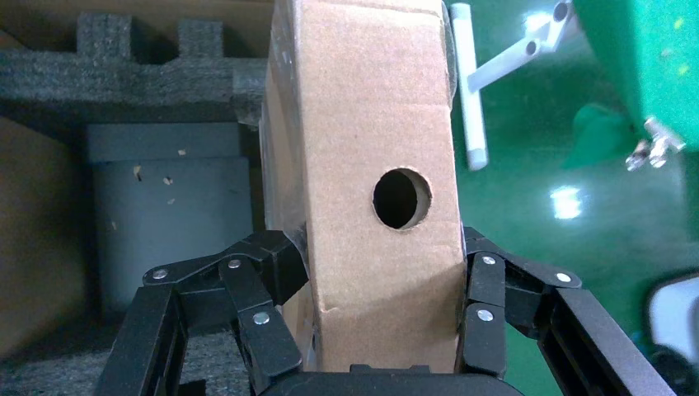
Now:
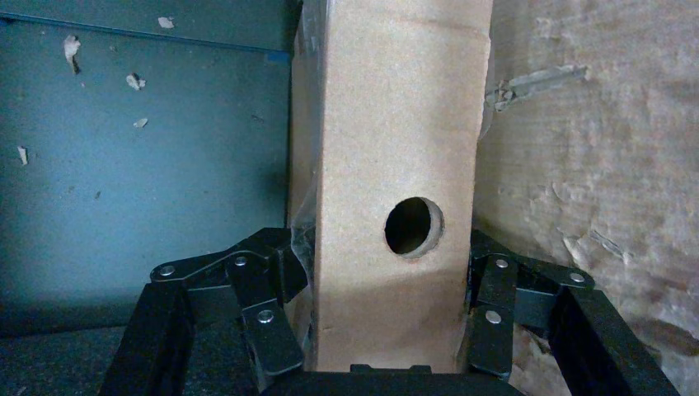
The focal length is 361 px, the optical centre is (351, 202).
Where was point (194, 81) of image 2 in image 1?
[197, 176]
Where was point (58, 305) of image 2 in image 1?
[131, 305]
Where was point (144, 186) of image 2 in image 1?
[174, 235]
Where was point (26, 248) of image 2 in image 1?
[116, 274]
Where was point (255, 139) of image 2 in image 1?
[232, 203]
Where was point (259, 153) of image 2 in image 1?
[235, 210]
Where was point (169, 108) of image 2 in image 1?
[185, 192]
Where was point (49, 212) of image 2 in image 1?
[127, 253]
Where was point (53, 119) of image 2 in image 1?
[130, 205]
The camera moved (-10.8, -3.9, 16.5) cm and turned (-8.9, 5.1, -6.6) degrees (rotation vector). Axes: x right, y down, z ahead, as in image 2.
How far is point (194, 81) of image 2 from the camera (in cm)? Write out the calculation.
Match in image 1: (197, 176)
Lens distortion: small
With the camera's turn undone = (197, 176) rotated by (8.9, -5.1, 6.6) degrees = (160, 95)
Disparity in x = 160 - 194 = -34 px
Pixels from centre = 160 - 351 = -191 px
Depth = (focal length · move right - pixels from centre · move ahead) / disparity = (361 · (-10.8) - (-191) · 16.5) / (-34) = (-3898.8 - (-3151.5)) / (-34) = -747.3 / (-34) = 22.0 cm
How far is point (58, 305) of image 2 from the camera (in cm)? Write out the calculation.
Match in image 1: (131, 305)
Lens distortion: small
With the camera's turn undone = (131, 305) rotated by (8.9, -5.1, 6.6) degrees = (83, 223)
Disparity in y = 223 - 305 = -82 px
Pixels from centre = 223 - 202 = 21 px
Depth = (focal length · move down - pixels from centre · move ahead) / disparity = (361 · (-3.9) - 21 · 16.5) / (-82) = (-1407.9 - 346.5) / (-82) = -1754.4 / (-82) = 21.4 cm
